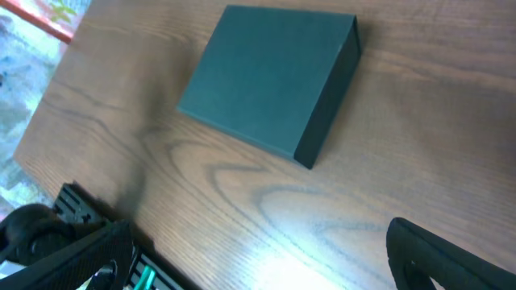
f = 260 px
Query: How much reach is still needed along the approach axis to get level with the box seen at (272, 76) in m?
Result: 0.261
Query: Tell me the sideways distance I'd have to cover to line up with the box seen at (272, 76). Measure in m.
Result: right 0.020
Query: Does the robot need to move its hand up or down, as its camera sees things, to point at the box seen at (272, 76)?
Result: up
